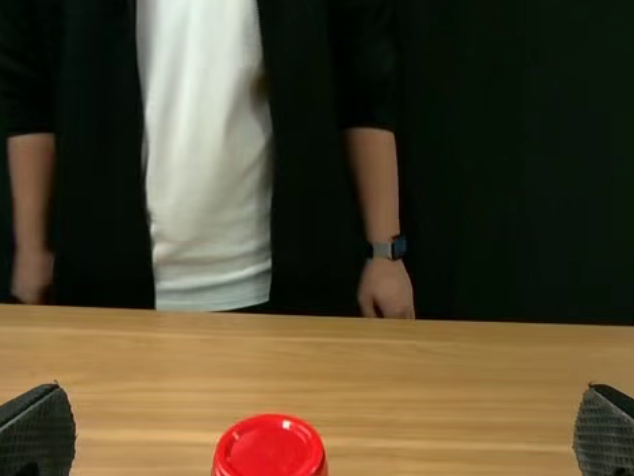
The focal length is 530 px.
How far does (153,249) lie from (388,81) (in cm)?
38.9

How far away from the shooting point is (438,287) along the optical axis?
37.68 inches

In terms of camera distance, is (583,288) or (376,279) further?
(583,288)

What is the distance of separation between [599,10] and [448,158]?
336 millimetres

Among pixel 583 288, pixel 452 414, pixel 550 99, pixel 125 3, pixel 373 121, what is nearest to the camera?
pixel 452 414

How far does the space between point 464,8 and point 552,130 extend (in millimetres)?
254

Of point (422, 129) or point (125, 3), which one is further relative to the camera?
point (422, 129)

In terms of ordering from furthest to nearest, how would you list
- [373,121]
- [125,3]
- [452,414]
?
[373,121] > [125,3] > [452,414]

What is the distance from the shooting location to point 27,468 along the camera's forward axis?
0.084 meters

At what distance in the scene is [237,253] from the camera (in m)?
0.709

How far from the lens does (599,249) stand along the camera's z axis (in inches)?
38.03

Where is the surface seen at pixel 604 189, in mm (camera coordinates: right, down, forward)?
(512, -86, 921)

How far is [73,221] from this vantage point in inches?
28.10

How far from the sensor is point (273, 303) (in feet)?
2.446

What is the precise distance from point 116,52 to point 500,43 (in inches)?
22.91

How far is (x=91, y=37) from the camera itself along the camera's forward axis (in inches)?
24.44

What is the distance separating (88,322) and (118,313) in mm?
39

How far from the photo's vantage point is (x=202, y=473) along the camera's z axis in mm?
437

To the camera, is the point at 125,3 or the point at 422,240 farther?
the point at 422,240

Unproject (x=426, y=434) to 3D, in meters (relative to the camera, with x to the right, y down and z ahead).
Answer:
(0.101, 0.181, 0.486)

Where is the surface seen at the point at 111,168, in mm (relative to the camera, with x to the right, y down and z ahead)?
(-266, -90, 677)

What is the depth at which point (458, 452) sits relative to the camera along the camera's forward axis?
1.523 feet

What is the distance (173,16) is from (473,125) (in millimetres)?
511
